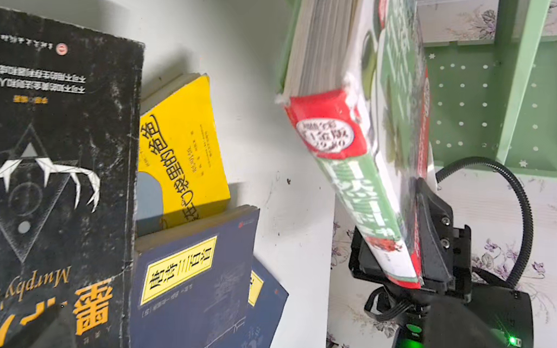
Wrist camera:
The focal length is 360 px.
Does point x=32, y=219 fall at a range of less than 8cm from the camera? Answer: No
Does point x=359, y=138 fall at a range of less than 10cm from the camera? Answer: No
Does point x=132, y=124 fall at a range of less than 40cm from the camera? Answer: Yes
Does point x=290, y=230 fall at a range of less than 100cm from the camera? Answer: Yes
